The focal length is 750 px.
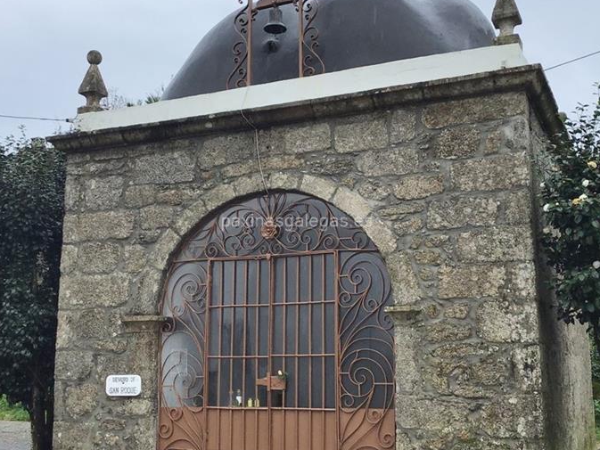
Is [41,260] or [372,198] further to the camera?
[41,260]

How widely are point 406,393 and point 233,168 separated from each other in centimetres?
237

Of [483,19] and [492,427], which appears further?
[483,19]

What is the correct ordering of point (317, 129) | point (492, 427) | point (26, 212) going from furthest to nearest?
point (26, 212) > point (317, 129) > point (492, 427)

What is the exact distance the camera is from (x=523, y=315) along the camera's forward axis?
17.3 ft

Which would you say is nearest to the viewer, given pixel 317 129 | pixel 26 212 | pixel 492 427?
pixel 492 427

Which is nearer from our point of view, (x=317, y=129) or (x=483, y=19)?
(x=317, y=129)

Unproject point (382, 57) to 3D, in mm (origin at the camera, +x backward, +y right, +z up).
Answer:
(-6567, 719, 1471)

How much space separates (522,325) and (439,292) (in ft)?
2.08

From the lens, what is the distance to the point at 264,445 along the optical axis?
600 cm

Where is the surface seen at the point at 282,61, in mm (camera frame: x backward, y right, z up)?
(-6907, -165, 1507)

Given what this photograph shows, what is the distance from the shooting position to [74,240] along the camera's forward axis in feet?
22.6

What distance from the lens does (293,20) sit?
7.07 metres

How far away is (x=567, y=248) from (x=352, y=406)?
1.98 metres

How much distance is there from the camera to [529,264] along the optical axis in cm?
533

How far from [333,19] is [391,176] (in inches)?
74.1

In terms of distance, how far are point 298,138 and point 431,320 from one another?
1.87 m

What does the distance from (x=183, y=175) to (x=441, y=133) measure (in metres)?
2.29

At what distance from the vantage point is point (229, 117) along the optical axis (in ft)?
20.9

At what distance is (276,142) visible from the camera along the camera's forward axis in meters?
6.31

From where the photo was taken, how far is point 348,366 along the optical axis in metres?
5.81

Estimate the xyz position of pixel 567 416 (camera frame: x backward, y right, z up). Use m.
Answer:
(-6.39, 2.28, -1.63)

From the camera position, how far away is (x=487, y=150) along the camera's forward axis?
221 inches
